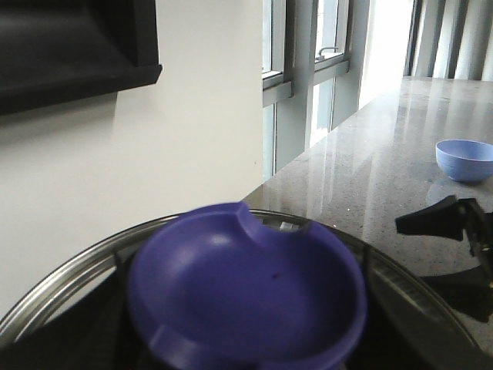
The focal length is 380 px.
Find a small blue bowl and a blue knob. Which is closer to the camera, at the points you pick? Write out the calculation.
Small blue bowl: pixel (464, 159), depth ~ 83.7 cm
Blue knob: pixel (246, 289), depth ~ 9.0 cm
Depths: 9.0 < 83.7
Answer: blue knob
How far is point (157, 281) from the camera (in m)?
0.086
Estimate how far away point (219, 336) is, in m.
0.080
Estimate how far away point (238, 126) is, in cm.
75.4
